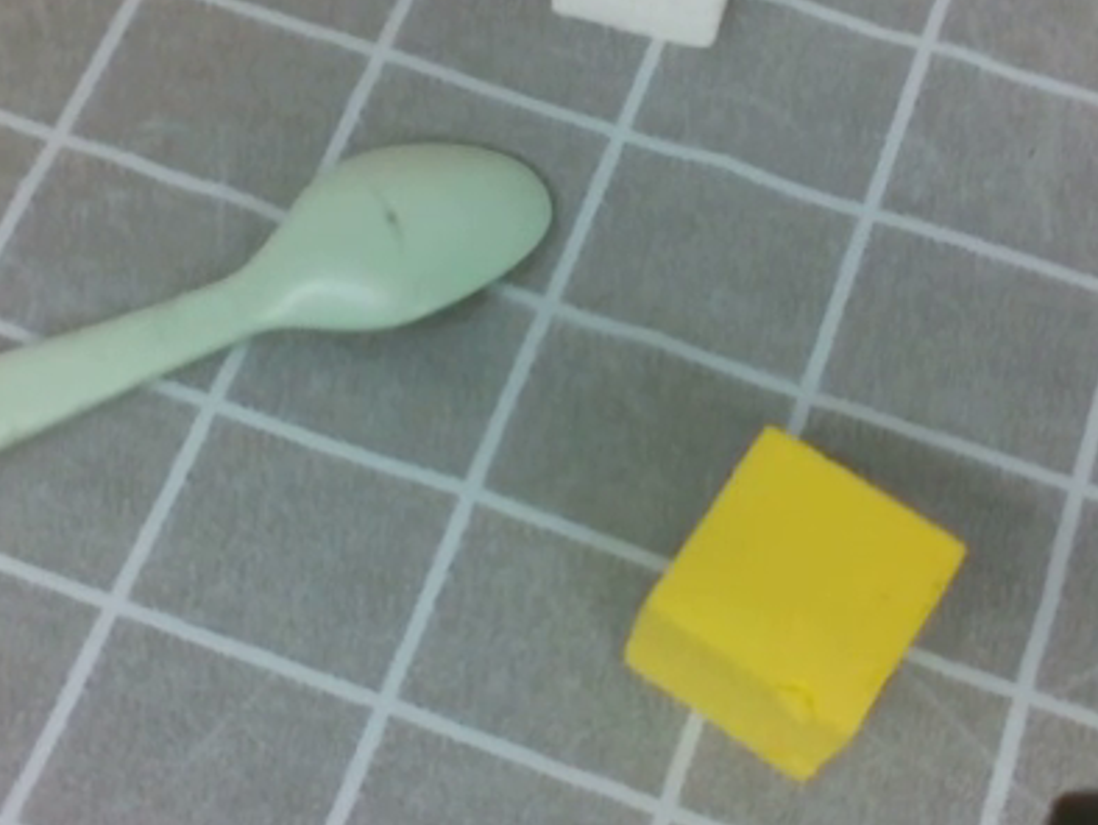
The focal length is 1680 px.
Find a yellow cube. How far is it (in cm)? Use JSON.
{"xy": [778, 625], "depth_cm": 24.6}
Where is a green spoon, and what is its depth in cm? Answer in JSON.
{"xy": [399, 232], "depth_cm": 29.2}
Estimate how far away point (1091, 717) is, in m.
0.278
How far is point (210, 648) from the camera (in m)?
0.279
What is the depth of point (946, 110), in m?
0.323
